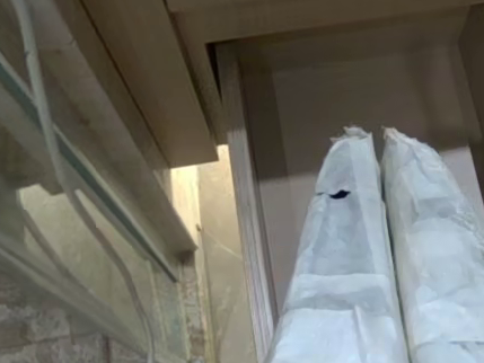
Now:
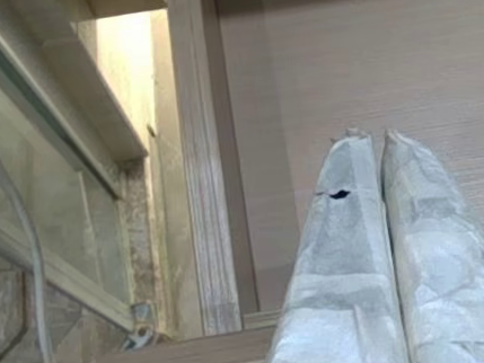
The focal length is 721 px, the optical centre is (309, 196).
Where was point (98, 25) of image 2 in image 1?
[172, 172]
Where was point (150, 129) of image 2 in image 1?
[197, 227]
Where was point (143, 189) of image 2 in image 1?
[194, 274]
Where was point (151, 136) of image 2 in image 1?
[197, 232]
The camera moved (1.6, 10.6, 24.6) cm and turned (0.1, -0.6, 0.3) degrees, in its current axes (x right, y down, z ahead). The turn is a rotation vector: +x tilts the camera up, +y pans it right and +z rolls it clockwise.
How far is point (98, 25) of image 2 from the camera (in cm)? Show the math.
Same point in image 1: (172, 172)
Lens distortion: small
With the camera's turn undone = (172, 172) rotated by (-0.1, 0.6, -0.3) degrees = (180, 174)
Parallax in y = 174 − 25 = 149 px
Pixels from centre = 174 − 196 = -22 px
Depth = (focal length × move down − pixels from centre × move ahead) / parallax = (721 × 10.6 − (-22) × 24.6) / 149 = (7642.6 − (-541.2)) / 149 = 8183.8 / 149 = 54.9 cm
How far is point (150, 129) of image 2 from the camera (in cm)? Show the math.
Same point in image 1: (197, 227)
Lens distortion: small
With the camera's turn undone = (197, 227) rotated by (-0.1, 0.6, -0.3) degrees = (205, 229)
Parallax in y = 229 − 129 = 100 px
Pixels from centre = 229 − 196 = 33 px
Depth = (focal length × move down − pixels from centre × move ahead) / parallax = (721 × 10.6 − 33 × 24.6) / 100 = (7642.6 − 811.8) / 100 = 6830.8 / 100 = 68.3 cm
